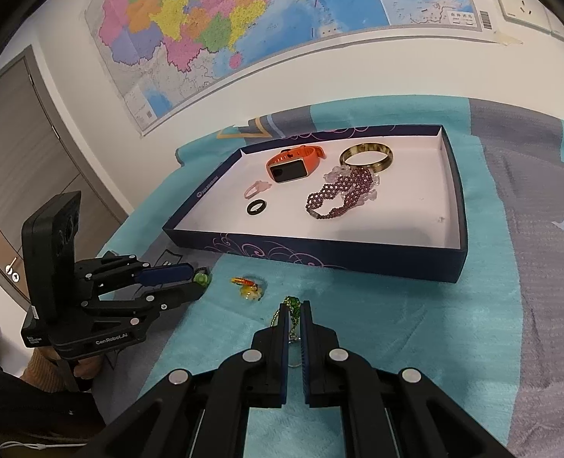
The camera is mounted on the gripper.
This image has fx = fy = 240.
For the point at (357, 89) versus the point at (317, 331), the deeper object is the point at (357, 89).
Comparing the point at (342, 104) and the point at (472, 201), the more distant object is the point at (342, 104).
Of the point at (191, 414) and the point at (274, 144), nearest the camera position is the point at (191, 414).
The estimated depth of the point at (392, 366) from the camera is 9.9 centimeters.
The vector from the point at (472, 201) to the point at (392, 366) has a length of 15.1 centimeters.
The estimated distance from the point at (317, 331) to the point at (191, 414) is 6.0 centimeters.
